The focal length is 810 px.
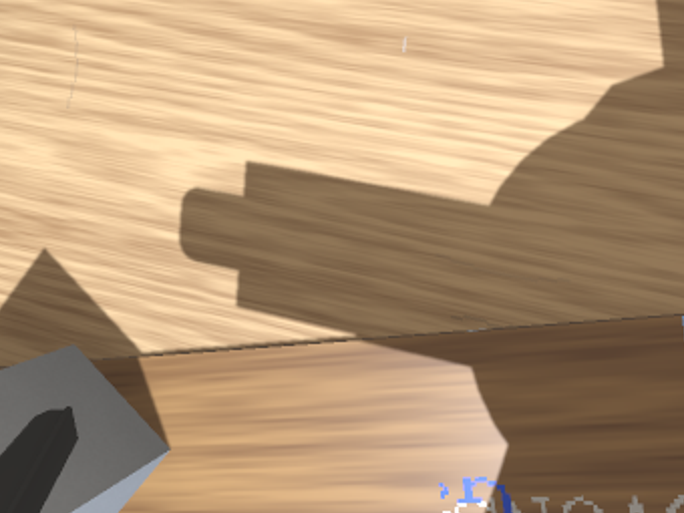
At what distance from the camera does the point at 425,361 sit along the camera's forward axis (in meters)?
0.145

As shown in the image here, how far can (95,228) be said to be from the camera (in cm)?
17.0

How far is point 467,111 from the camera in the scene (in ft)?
0.452

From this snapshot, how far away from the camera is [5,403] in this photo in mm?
151

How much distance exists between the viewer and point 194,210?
0.161 metres

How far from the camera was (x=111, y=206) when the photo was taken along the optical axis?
0.551 feet

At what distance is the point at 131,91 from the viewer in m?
0.163

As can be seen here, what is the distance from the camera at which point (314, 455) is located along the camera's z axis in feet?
0.513

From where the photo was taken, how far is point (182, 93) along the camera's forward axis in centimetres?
15.8
